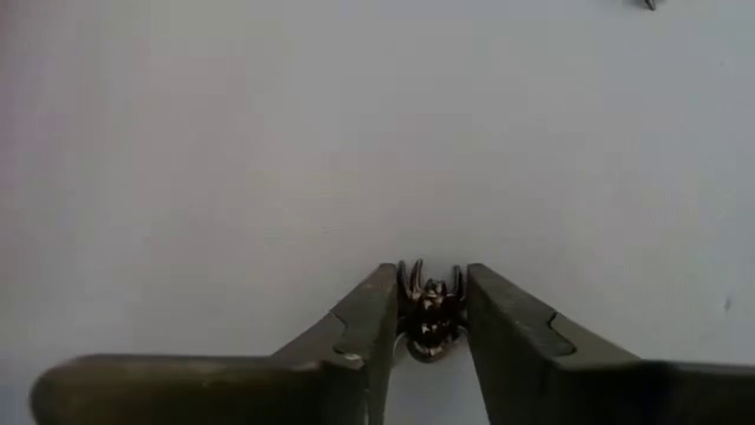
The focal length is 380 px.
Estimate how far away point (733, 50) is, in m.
0.110
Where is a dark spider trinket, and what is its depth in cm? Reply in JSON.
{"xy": [427, 318], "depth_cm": 10.1}
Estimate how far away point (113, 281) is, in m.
0.109
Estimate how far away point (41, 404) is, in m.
0.038
